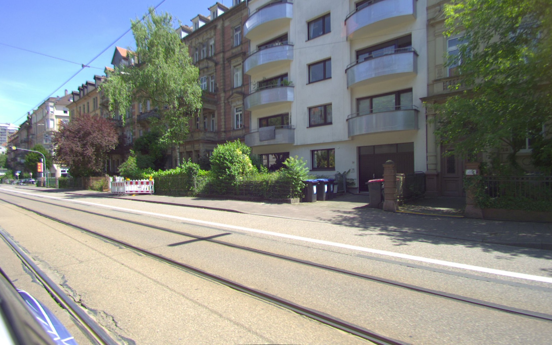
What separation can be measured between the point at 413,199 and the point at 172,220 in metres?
10.3

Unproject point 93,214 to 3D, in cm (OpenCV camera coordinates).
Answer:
(-801, 186, 1287)

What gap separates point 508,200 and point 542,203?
0.71 metres

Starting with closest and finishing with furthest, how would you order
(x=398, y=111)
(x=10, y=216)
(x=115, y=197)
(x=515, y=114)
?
(x=515, y=114)
(x=10, y=216)
(x=398, y=111)
(x=115, y=197)

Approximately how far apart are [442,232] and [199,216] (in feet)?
28.5

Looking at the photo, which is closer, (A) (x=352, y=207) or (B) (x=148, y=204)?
(A) (x=352, y=207)

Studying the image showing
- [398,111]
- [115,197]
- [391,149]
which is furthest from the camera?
[115,197]

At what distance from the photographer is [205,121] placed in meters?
28.3

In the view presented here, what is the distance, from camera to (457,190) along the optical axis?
14.2 meters

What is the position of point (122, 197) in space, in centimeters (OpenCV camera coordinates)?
(-1239, 212, 2379)

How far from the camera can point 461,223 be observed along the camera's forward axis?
837 centimetres

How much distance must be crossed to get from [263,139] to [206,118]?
9324 millimetres

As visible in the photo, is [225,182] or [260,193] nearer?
[260,193]

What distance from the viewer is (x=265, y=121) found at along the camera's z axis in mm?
22609

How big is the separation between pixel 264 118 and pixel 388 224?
49.8ft

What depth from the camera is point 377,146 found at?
54.0ft

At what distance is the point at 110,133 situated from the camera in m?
36.3

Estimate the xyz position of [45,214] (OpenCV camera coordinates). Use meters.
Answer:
(-10.29, 1.88, 13.03)

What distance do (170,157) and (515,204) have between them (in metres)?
29.9

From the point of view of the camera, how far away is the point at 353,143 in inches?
687

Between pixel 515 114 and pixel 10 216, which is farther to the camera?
pixel 10 216

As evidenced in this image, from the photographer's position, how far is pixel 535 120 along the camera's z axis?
792 cm

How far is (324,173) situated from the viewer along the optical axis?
18.9 meters
